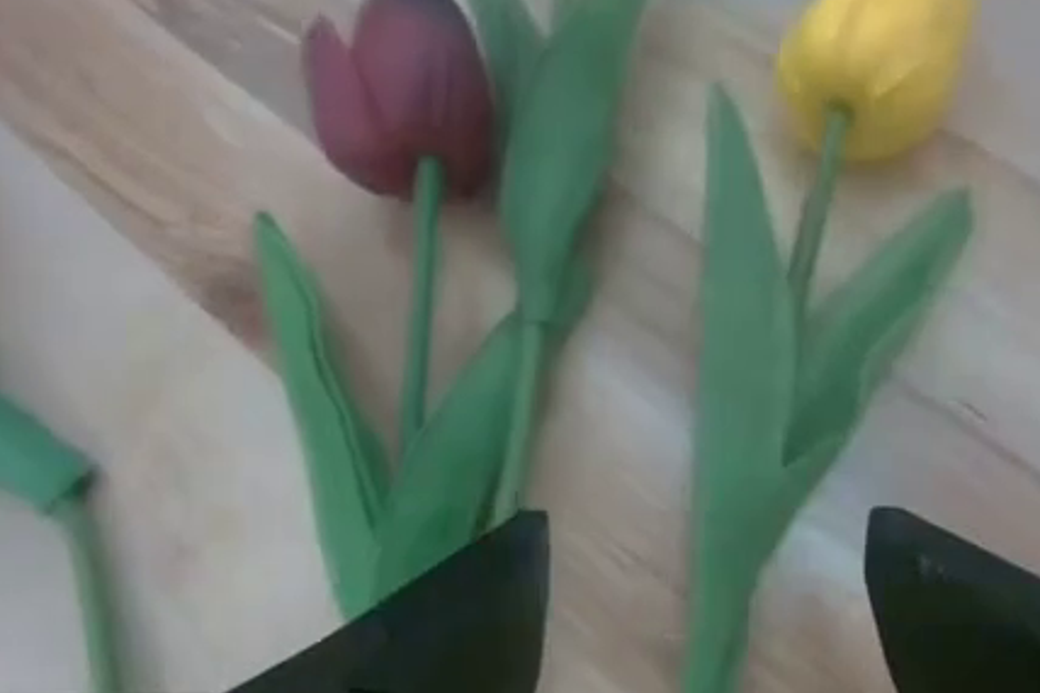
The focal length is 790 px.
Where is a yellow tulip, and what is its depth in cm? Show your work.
Pixel: (880, 52)
Opposite edges: (776, 64), (961, 64)
Size in the image = 961 - 776 = 185 px
Physical size ≈ 3.5 cm
Distance from the camera = focal length × physical size / size in the image = 790 × 3.5 / 185 = 14.9 cm
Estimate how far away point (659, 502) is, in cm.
14.6
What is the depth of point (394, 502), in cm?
13.5
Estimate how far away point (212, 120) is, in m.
0.182
